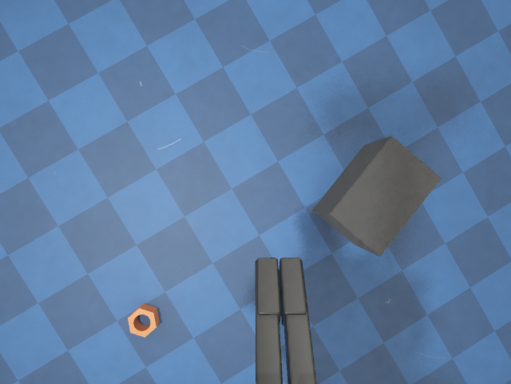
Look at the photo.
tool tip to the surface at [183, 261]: 0.13 meters
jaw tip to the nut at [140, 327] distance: 0.16 meters
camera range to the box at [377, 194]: 0.21 meters
